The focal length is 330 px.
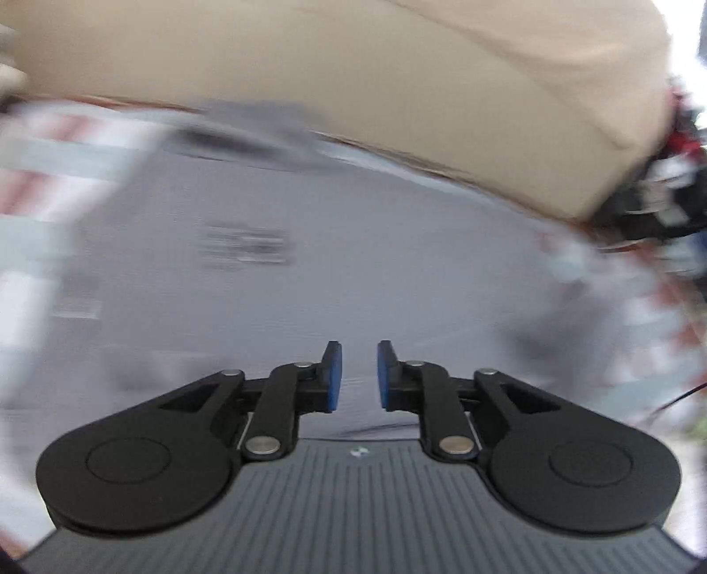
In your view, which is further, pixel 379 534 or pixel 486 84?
pixel 486 84

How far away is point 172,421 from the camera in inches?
2.47

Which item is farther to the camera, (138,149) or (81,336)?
(138,149)

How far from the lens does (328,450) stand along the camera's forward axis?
0.197 feet

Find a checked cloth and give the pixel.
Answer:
(35, 150)

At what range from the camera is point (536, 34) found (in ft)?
1.02

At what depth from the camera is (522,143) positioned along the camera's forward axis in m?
0.48

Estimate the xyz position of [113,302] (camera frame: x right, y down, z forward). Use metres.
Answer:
(-0.170, 0.015, 0.179)

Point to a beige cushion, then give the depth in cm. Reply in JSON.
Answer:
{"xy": [398, 79], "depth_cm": 38.0}

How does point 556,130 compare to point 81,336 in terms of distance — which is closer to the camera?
point 81,336

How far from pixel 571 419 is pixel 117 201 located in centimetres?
32.9

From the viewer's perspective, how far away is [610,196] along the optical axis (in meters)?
0.61

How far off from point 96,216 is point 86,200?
2.9 centimetres

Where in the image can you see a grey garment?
[308,265]

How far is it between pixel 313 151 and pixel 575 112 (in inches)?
18.24

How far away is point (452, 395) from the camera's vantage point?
0.266 feet

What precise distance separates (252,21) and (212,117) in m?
0.14

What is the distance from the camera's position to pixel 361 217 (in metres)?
0.32

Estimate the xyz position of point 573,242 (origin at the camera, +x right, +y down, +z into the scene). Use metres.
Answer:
(0.434, -0.077, 0.551)

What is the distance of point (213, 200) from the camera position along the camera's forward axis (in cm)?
26.3
